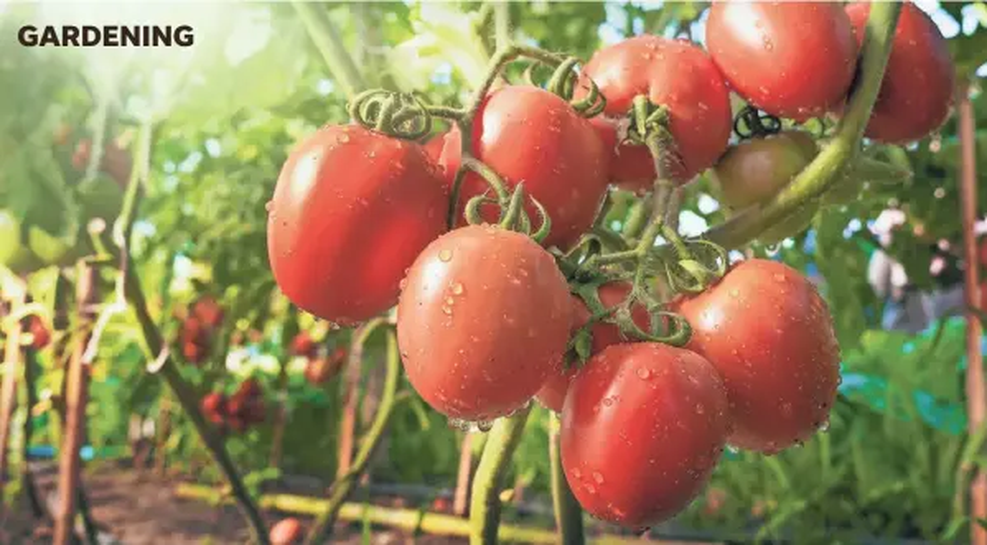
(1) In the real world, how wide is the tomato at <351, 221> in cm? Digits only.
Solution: 5.7
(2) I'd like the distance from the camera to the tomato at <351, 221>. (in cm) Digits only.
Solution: 50.9
